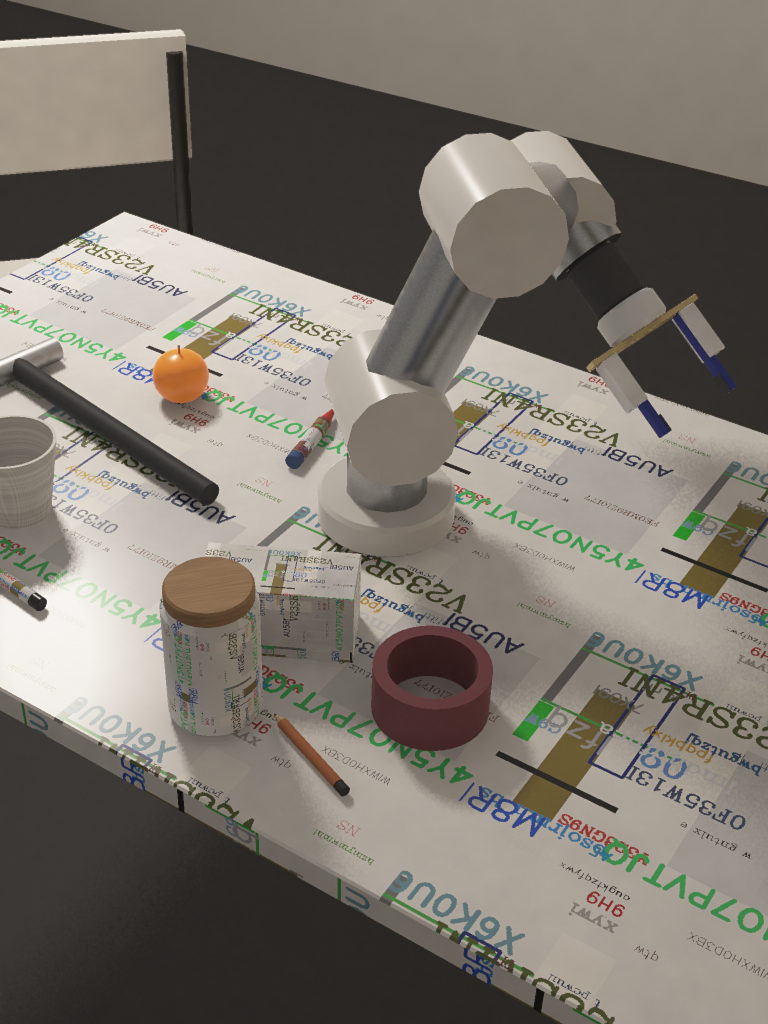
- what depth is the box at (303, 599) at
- approximately 4.0 feet
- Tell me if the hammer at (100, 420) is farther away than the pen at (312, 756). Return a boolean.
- true
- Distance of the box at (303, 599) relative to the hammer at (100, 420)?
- approximately 1.3 feet
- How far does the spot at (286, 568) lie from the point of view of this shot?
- approximately 4.1 feet
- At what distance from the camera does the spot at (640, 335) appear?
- approximately 4.7 feet
